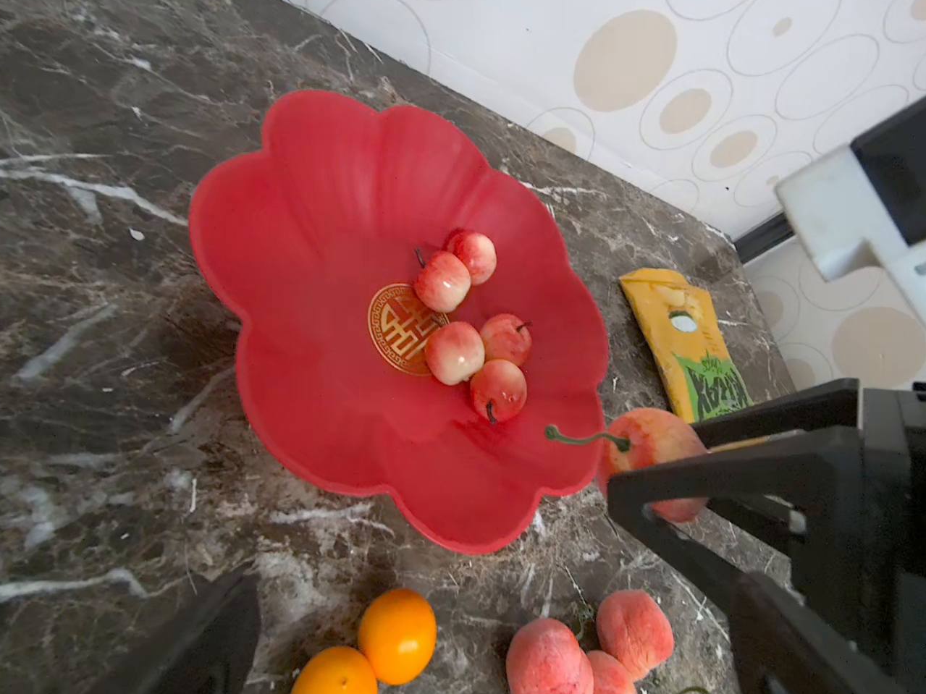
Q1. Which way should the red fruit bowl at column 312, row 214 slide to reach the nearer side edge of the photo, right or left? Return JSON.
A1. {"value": "left"}

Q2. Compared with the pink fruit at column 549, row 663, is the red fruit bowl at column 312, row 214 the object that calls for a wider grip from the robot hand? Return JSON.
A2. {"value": "yes"}

